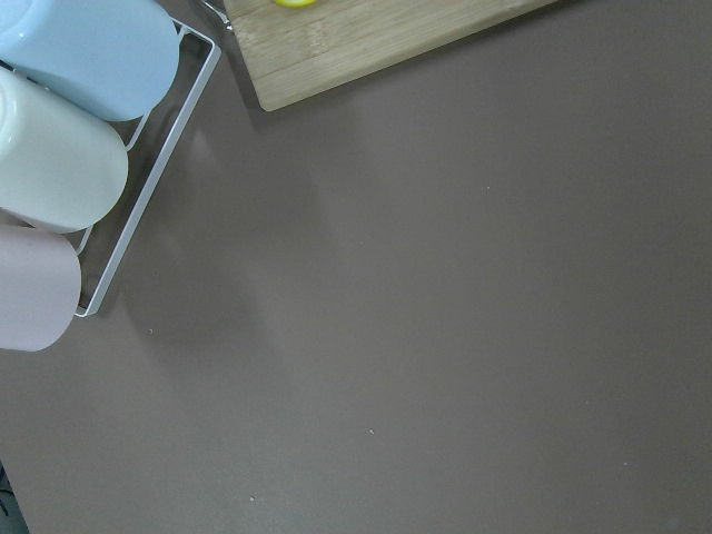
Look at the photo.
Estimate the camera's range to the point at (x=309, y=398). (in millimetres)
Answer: 396
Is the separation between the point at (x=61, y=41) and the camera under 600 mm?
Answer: yes
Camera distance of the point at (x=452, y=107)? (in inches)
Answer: 14.6
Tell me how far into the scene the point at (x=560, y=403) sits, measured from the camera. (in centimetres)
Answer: 38.2
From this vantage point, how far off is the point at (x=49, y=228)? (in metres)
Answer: 0.300
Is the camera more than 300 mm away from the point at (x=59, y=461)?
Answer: yes
